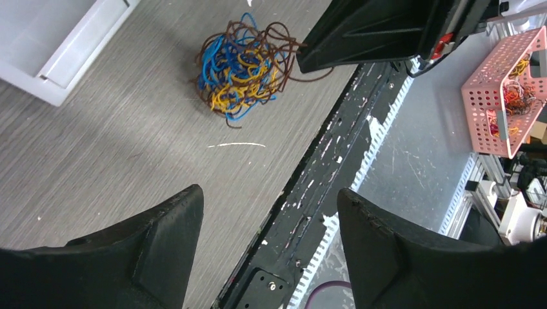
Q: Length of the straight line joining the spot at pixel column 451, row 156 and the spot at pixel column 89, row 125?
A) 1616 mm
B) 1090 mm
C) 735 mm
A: C
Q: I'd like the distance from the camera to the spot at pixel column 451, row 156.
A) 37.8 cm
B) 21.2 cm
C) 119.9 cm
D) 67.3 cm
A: D
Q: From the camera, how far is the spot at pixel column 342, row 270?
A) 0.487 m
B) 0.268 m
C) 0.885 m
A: A
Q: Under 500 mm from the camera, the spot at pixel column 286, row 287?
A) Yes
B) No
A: A
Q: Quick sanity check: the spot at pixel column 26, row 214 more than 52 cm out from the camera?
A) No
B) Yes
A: A
